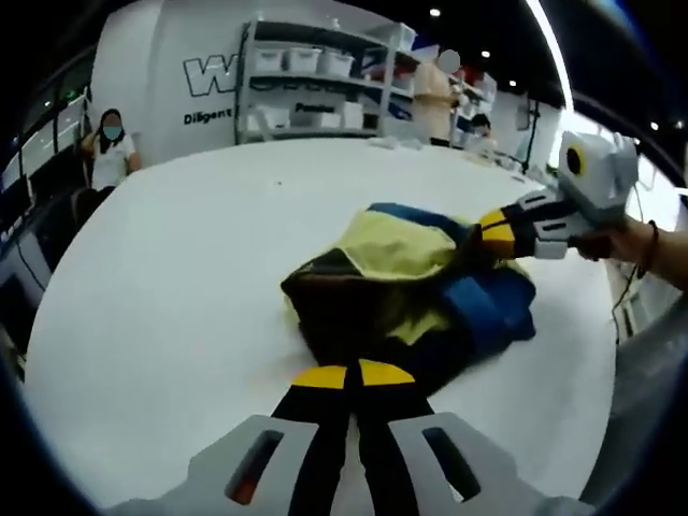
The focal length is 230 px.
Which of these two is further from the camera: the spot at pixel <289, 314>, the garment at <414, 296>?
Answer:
The spot at pixel <289, 314> lies farther out.
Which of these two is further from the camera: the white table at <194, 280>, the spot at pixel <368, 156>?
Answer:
The spot at pixel <368, 156> lies farther out.
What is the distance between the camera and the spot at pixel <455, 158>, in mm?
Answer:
Close to 1031 mm.
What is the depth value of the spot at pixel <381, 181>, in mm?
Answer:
Approximately 456 mm.
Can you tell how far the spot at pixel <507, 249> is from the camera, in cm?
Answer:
That's 15.9 cm.
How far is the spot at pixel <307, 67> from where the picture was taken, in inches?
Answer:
Estimated at 58.0 in.
